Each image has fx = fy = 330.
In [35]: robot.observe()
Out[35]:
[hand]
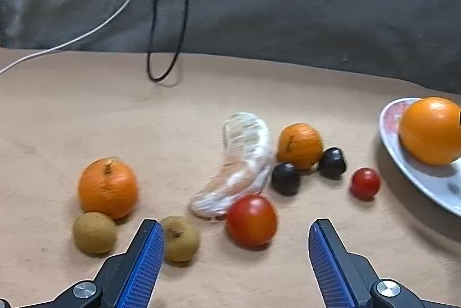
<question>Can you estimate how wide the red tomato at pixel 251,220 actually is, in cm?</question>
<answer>Looks like 3.4cm.</answer>
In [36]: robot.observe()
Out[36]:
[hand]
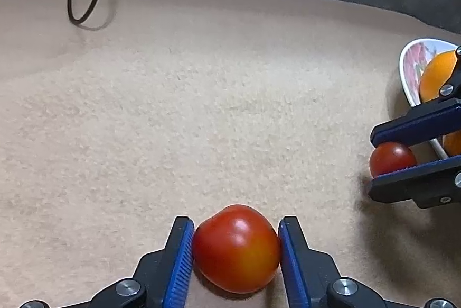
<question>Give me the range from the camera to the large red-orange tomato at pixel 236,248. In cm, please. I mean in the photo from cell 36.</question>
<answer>Approximately 10.6cm.</answer>
